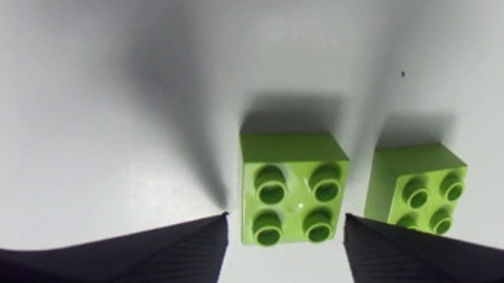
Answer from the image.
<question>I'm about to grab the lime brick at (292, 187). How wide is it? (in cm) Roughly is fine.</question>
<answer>3 cm wide.</answer>
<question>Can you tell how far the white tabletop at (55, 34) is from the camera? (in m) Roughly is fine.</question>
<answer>Looks like 0.08 m.</answer>
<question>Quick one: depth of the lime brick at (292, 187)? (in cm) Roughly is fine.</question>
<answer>That's 9 cm.</answer>
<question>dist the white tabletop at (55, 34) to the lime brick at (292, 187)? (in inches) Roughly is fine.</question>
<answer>That's roughly 3 in.</answer>
